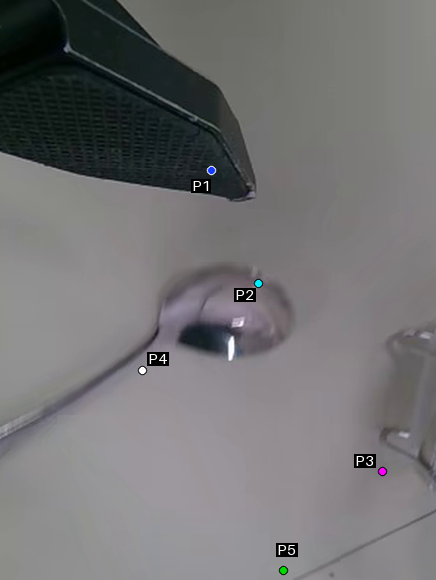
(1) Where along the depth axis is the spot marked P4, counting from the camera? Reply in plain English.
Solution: The camera is separated from the spot marked P4 by 22.0 cm.
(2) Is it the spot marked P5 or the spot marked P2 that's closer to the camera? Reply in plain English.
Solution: Looking at the spot marked P5 and the spot marked P2, what sits nearer the lens is the spot marked P2.
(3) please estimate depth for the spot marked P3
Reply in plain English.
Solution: The spot marked P3 is at a depth of 31.0 cm.
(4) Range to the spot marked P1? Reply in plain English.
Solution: The camera depth at the spot marked P1 is 9.0 cm.
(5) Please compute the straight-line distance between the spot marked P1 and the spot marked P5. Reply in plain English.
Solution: The direct distance between the spot marked P1 and the spot marked P5 works out to 28.9 cm.
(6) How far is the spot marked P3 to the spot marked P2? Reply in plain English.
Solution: In the real scene, the spot marked P3 and the spot marked P2 are separated by 15.4 cm, point to point.
